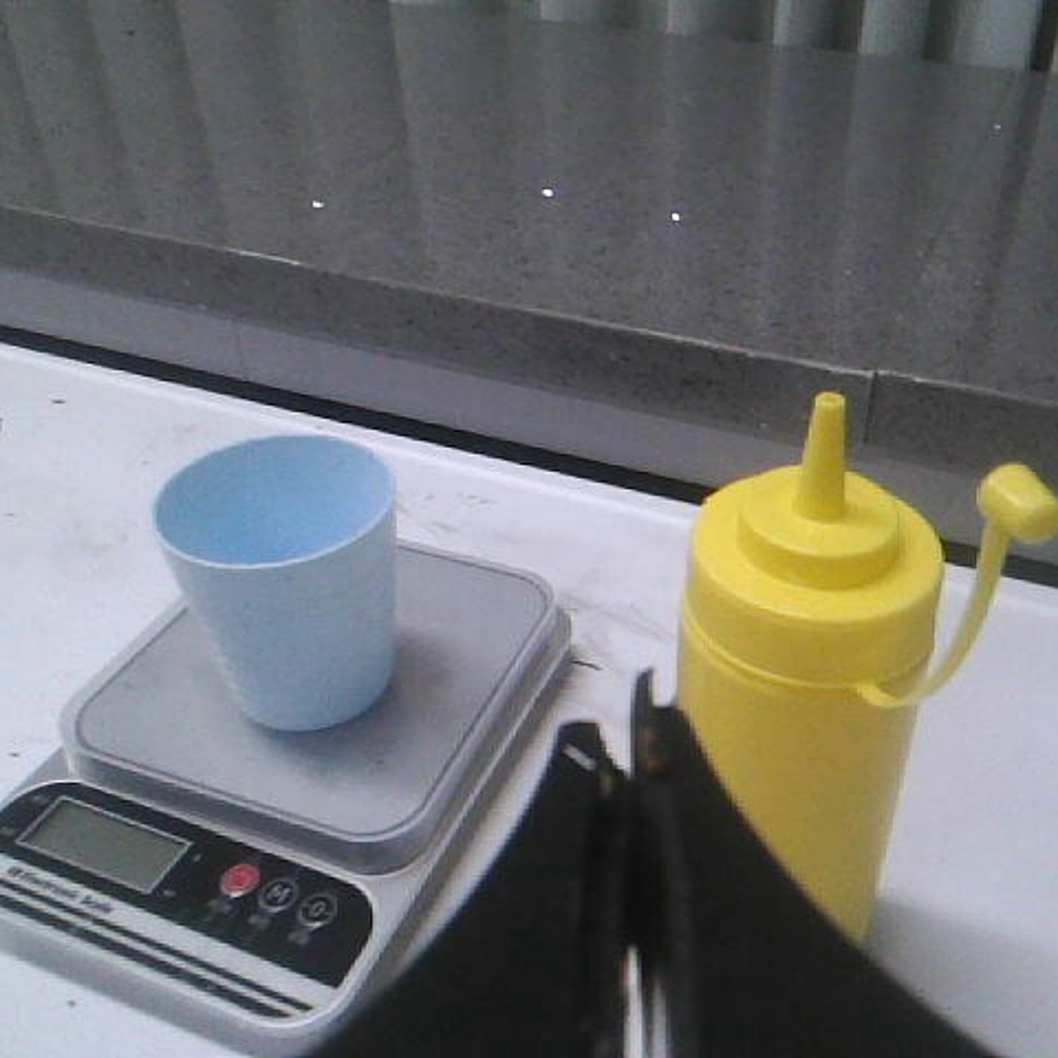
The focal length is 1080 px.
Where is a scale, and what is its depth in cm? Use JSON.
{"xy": [208, 865], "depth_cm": 35.0}
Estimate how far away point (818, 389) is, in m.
0.491
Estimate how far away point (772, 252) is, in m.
0.595
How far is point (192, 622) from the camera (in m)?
0.423
